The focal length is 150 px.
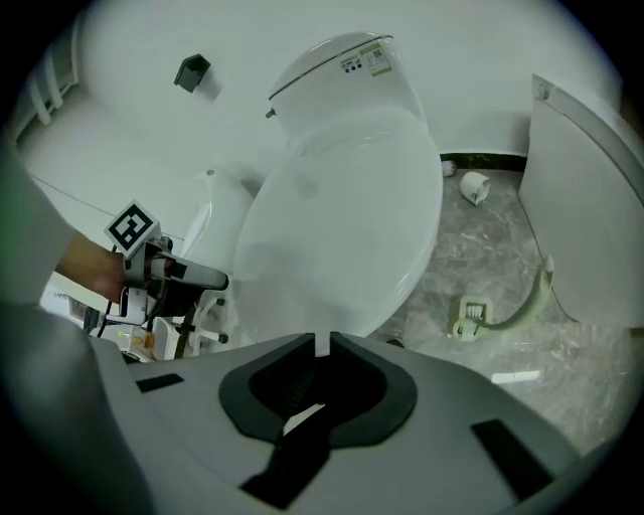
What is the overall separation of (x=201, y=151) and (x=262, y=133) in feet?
2.025

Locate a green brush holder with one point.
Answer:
(473,317)

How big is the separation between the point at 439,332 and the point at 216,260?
46.47 inches

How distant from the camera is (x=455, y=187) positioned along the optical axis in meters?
0.529

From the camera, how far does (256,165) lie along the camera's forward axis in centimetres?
93.5

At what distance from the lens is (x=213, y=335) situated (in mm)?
796

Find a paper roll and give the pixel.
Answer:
(473, 186)

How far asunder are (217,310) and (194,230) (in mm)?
630

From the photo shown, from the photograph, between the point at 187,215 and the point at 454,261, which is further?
the point at 187,215

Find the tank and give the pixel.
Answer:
(342, 71)

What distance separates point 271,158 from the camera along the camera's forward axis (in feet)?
2.811

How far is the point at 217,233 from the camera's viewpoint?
0.801 m

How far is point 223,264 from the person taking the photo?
3.019ft

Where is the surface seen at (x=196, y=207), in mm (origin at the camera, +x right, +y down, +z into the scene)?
(-1275, -538, 1237)

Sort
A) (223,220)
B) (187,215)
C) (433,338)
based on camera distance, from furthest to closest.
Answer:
1. (187,215)
2. (223,220)
3. (433,338)

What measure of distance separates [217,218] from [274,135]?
58.0cm

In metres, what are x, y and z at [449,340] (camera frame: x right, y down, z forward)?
(0.391, 0.247, 0.358)

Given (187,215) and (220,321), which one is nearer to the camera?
(220,321)

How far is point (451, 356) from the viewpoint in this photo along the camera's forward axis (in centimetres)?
33.4

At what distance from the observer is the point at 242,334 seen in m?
0.799
